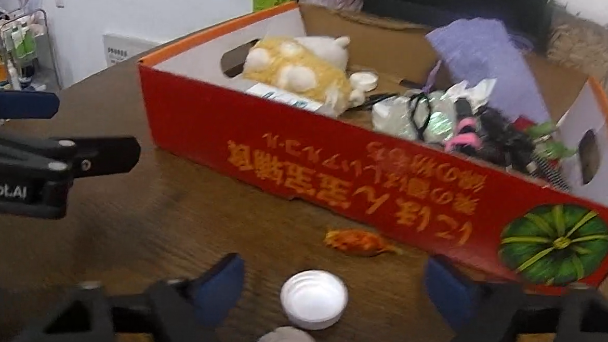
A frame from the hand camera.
If columns are counted from the image's left edge, is the purple pouch's column number minus the orange wrapped candy located at [358, 241]'s positive or negative?
A. positive
B. negative
A

After a 90-degree counterclockwise rotation of the image, is the purple pouch positioned below or above the orange wrapped candy located at [358, 241]?
A. below
B. above
B

If they were matching objects, which would take up fewer pixels in this wrist-camera shot, the yellow plush toy or the white bottle cap located at [314, 299]?
A. the white bottle cap
B. the yellow plush toy
B

If this photo were rotated 180 degrees, which would then sit nearer the bottom edge, the orange wrapped candy located at [358, 241] or the yellow plush toy?
A. the orange wrapped candy
B. the yellow plush toy
B

